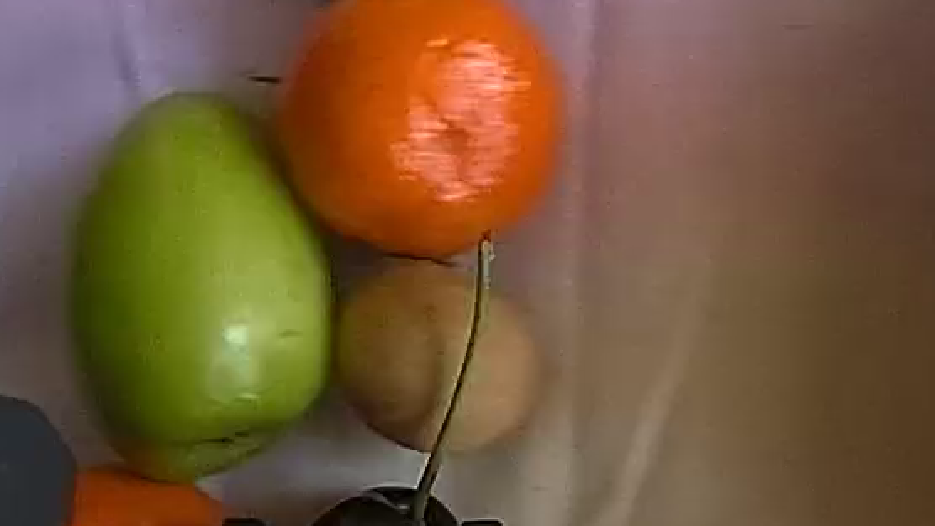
Q1. Taking the tangerine at (417,120) as the fixed target, in which direction, right or left, must the green fruit at (194,264) travel within the frame?
A1. right

Q2. To get the green fruit at (194,264) to the tangerine at (417,120), which way does it have to go in the frame: down or up?
A2. up

Q3. From what you can see, is the green fruit at (194,264) narrow enough to fit between fingers opened to 6 cm? Write 1 for yes and 0 for no.
A3. 1

